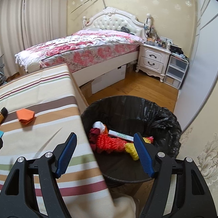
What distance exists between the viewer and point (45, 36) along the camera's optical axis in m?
1.939

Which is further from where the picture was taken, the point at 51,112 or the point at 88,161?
the point at 51,112

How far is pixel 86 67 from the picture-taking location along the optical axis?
89.7cm

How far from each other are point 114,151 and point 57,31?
339.8 cm

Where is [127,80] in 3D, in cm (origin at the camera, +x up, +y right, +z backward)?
(44.9, 29.7, -156.0)

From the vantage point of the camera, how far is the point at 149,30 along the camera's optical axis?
4.656 ft

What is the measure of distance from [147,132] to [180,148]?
206 mm

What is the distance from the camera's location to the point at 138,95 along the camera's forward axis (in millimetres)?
1288

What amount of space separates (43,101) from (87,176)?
0.189 m

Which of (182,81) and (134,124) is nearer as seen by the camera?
(134,124)

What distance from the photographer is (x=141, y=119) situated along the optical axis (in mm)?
320

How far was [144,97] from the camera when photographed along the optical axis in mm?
1275

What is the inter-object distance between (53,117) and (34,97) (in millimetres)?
110

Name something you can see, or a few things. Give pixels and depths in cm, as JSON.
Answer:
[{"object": "bin", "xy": [163, 117], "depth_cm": 28.1}]

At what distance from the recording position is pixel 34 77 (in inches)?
11.86

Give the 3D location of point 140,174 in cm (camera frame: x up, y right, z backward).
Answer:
(-14.4, 7.1, -18.7)

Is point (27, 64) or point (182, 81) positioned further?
point (182, 81)

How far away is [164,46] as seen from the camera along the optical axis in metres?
1.383
